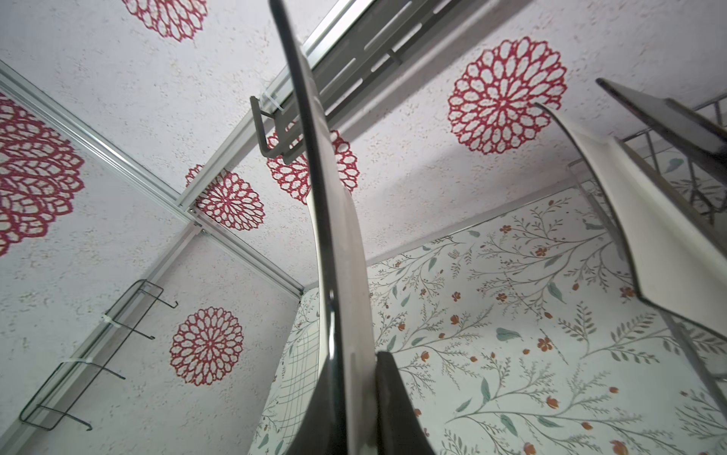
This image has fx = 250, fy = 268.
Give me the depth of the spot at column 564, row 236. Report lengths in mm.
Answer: About 387 mm
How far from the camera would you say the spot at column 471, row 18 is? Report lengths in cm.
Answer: About 35.1 cm
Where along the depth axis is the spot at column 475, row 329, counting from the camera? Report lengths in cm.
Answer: About 39.0 cm
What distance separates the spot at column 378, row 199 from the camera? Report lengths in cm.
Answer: About 58.4 cm
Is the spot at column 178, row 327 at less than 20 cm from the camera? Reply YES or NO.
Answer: NO
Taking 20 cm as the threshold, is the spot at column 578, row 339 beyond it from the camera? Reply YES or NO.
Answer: YES
